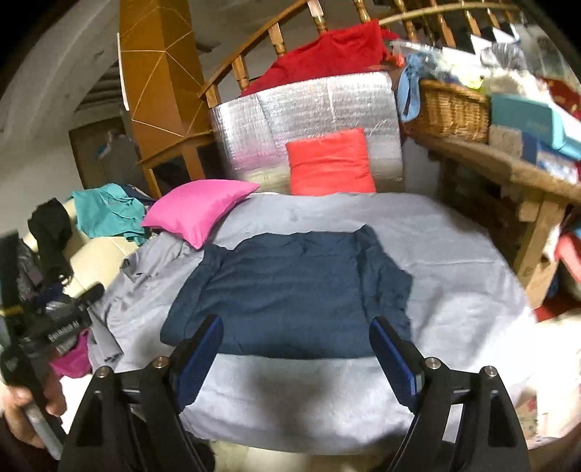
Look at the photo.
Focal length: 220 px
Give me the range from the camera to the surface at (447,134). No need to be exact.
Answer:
22 inches
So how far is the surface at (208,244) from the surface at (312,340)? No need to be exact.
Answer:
26 inches
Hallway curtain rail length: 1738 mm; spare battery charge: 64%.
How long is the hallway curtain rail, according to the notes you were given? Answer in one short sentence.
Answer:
The hallway curtain rail is 1738 mm long.
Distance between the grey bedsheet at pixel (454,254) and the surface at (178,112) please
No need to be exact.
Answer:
51 inches
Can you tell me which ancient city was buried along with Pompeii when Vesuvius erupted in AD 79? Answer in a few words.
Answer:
Herculaneum
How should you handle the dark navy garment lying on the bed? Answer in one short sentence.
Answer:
Pinch the fabric gently at an edge and lift it slowly so it doesn't bunch up or drag the sheet along.
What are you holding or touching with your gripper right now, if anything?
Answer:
Nothing
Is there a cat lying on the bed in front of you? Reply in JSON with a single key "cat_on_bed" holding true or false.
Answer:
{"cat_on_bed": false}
